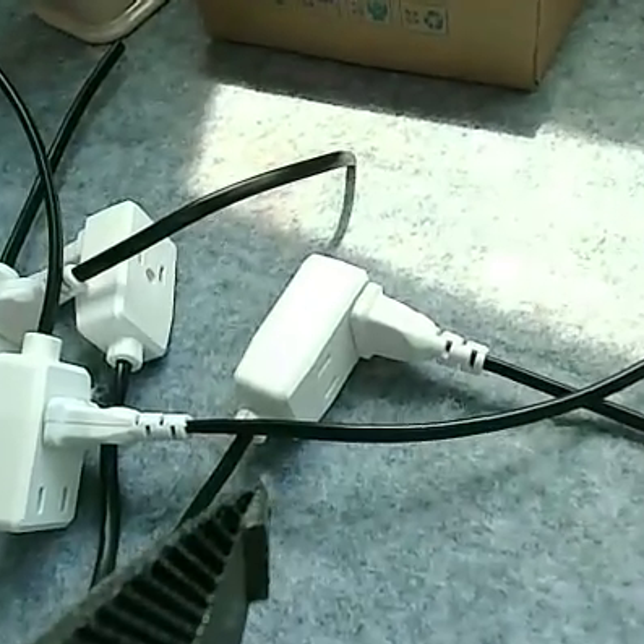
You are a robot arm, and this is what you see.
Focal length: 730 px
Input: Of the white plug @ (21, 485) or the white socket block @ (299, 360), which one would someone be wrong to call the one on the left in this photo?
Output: The white socket block
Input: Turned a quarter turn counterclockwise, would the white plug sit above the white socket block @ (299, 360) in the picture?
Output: No
